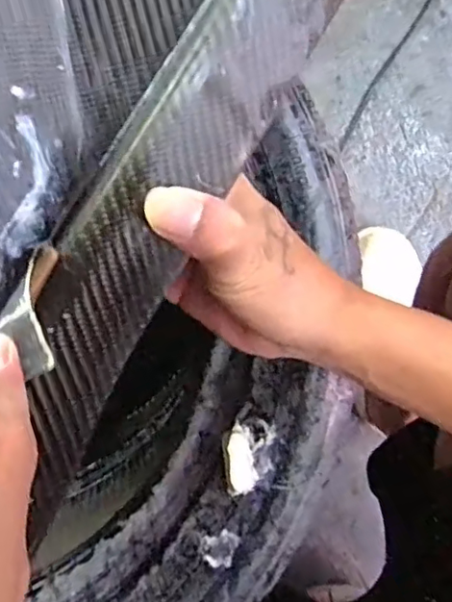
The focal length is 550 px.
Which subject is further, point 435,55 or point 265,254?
point 435,55

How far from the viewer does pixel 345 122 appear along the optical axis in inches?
31.86

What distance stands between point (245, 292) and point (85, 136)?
0.09 meters

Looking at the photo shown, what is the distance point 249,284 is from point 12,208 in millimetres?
99

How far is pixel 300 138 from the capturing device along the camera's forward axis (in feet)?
1.13

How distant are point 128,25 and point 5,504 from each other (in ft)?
0.55

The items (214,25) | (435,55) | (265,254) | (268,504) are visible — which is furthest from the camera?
(435,55)

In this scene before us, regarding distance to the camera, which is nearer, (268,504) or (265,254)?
(265,254)

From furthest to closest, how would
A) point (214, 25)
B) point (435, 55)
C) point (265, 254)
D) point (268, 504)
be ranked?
1. point (435, 55)
2. point (268, 504)
3. point (265, 254)
4. point (214, 25)

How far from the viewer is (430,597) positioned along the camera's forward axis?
0.50 meters

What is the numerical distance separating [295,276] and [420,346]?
0.08 metres

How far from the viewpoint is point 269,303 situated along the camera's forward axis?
242 mm

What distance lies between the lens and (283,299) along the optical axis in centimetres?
24.4

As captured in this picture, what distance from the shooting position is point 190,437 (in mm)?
377

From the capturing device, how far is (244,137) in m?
0.21

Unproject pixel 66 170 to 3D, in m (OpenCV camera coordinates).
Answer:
(-0.061, -0.051, 0.206)

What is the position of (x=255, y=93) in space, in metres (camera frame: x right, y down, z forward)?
(0.012, -0.082, 0.205)

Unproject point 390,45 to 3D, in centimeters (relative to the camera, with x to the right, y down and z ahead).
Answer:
(25.8, -39.8, 80.4)

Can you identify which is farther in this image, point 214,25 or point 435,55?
point 435,55

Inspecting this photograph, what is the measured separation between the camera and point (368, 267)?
0.76 m

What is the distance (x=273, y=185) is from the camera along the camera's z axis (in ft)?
1.14

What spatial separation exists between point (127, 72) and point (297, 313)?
0.412ft

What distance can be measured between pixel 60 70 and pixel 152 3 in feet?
0.15
